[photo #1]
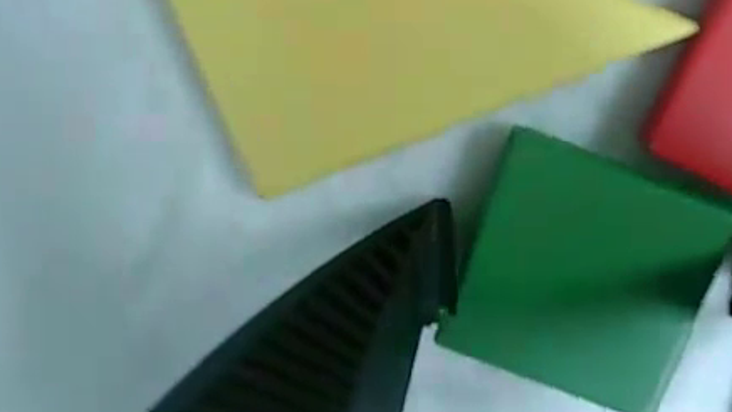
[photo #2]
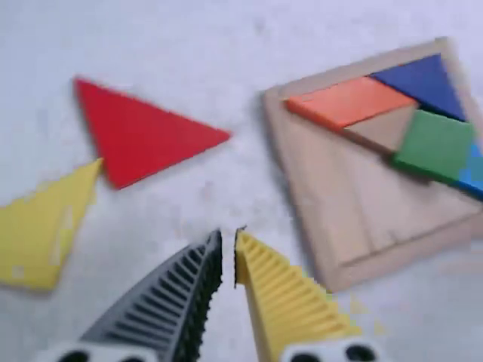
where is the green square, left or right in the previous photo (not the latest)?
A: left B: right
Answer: B
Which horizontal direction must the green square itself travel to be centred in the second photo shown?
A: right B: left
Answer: B
